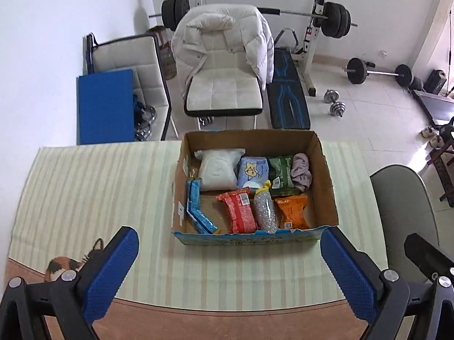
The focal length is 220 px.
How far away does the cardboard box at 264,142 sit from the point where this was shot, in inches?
22.5 inches
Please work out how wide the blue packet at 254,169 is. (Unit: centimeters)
7.7 centimeters
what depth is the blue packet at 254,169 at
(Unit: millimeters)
576 millimeters
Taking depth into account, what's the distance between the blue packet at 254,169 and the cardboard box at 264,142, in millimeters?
73 millimeters
